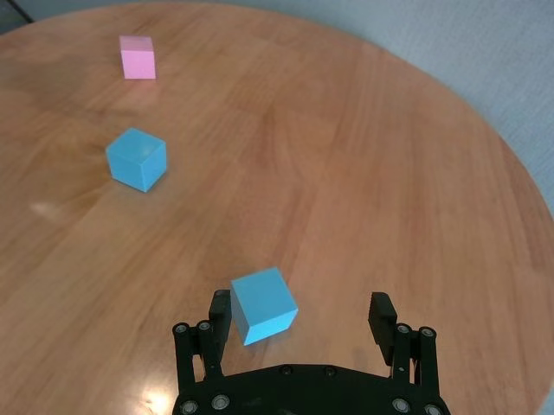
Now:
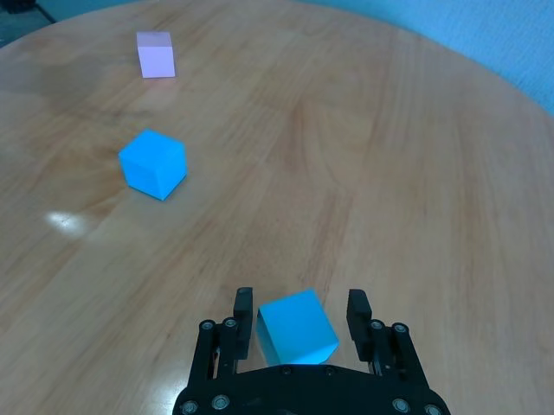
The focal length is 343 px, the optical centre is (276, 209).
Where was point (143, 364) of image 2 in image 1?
[129, 332]
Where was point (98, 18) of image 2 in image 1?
[79, 19]
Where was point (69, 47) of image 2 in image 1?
[52, 47]
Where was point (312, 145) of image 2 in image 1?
[281, 146]
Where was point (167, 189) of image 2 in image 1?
[149, 182]
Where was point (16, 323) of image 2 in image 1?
[13, 298]
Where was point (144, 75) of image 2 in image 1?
[127, 76]
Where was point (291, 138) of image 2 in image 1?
[262, 139]
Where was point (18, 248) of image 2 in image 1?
[11, 232]
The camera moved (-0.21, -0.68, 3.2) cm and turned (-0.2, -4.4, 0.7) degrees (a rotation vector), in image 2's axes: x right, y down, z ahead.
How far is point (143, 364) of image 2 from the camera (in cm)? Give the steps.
Same point in image 1: (129, 332)
Lens distortion: small
With the camera's turn undone = (129, 332) rotated by (0.2, 4.4, -0.7) degrees = (161, 329)
Parallax in y = 329 - 364 = -35 px
Pixels from centre = 329 - 209 = 120 px
Depth = (focal length · move down - pixels from centre · move ahead) / parallax = (343 · (-0.68) - 120 · 3.2) / (-35) = (-233.24 - 384) / (-35) = -617.24 / (-35) = 17.6 cm
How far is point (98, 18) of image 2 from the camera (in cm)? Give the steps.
Same point in image 1: (79, 19)
Lens distortion: small
With the camera's turn undone = (79, 19) rotated by (0.2, 4.4, -0.7) degrees = (110, 27)
Parallax in x = 110 - 98 = 12 px
Pixels from centre = 110 - 276 = -166 px
Depth = (focal length · move right - pixels from centre · move ahead) / parallax = (343 · (-0.21) - (-166) · 3.2) / 12 = (-72.03 - (-531.2)) / 12 = 459.17 / 12 = 38.3 cm
